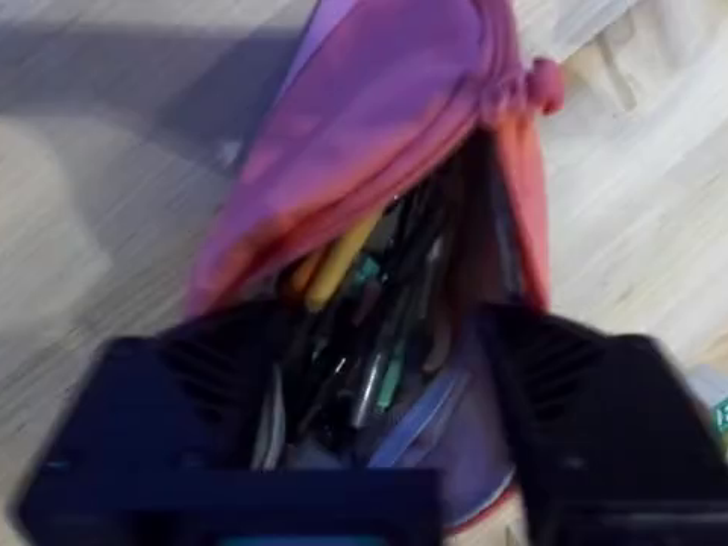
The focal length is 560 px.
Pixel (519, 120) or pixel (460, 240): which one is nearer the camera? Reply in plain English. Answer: Pixel (519, 120).
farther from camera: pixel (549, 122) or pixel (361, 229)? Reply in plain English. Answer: Pixel (549, 122) is the farther one.
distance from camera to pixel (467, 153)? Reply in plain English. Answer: Roughly 217mm from the viewpoint.
